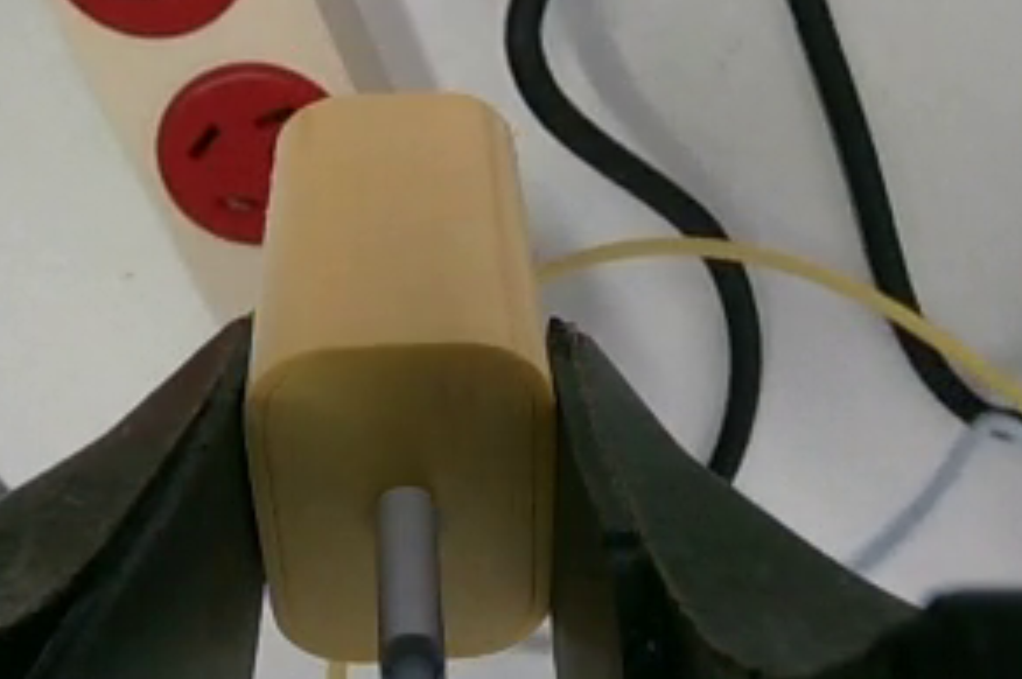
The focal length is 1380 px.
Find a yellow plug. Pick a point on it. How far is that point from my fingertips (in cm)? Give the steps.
Where the fingertips would meet: at (408, 356), depth ~ 14.9 cm
Yellow plug: at (397, 341), depth ~ 11.9 cm
Ahead = object depth - fingertip depth = 11.9 - 14.9 = -3.0 cm
Right of the fingertips ~ 0.0 cm
Down from the fingertips ~ -0.5 cm
Distance = sqrt(ahead**2 + right**2 + down**2) = sqrt((-3.0)**2 + 0.0**2 + (-0.5)**2) = 3.0 cm
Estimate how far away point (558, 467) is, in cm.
12.3
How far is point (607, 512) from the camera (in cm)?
9.4
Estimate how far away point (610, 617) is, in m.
0.086
